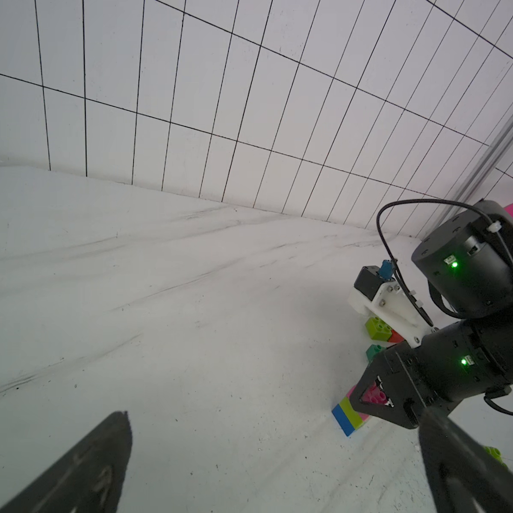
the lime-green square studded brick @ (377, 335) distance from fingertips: 16.8 inches
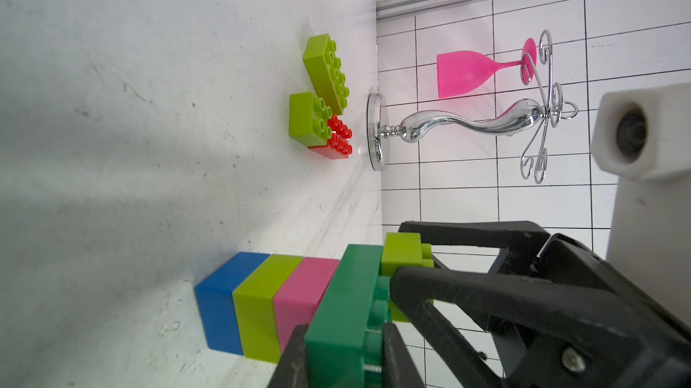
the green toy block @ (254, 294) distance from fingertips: 1.6 inches
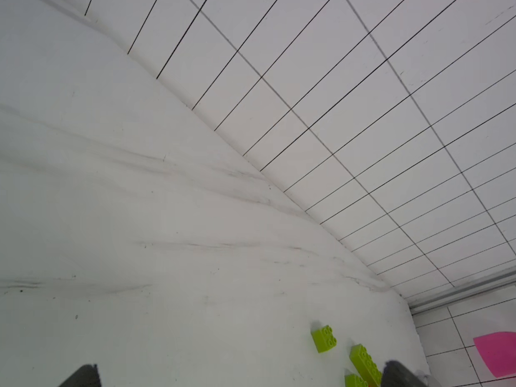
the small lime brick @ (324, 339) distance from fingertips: 16.3 inches
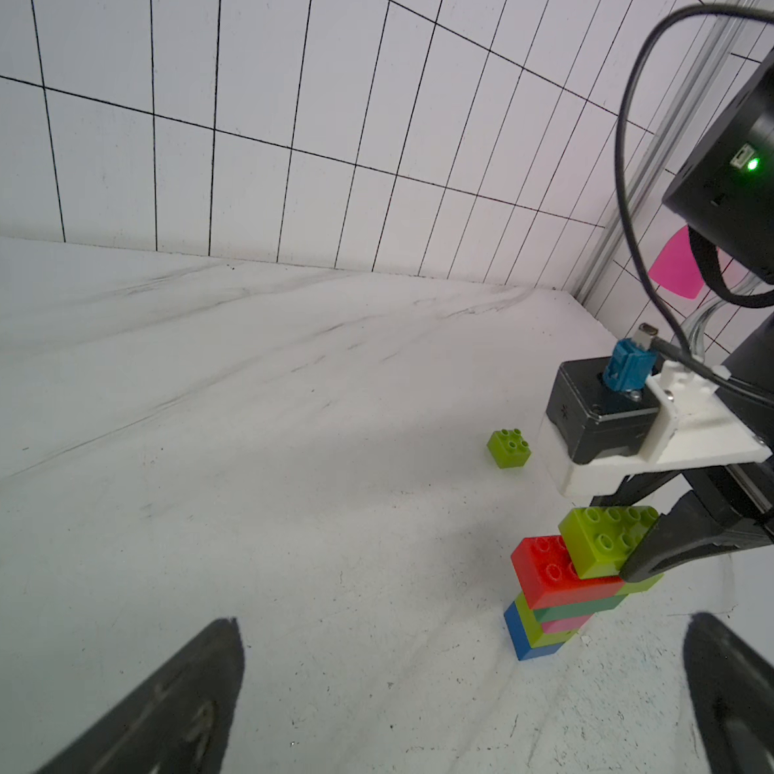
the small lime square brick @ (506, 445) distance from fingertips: 13.4 inches
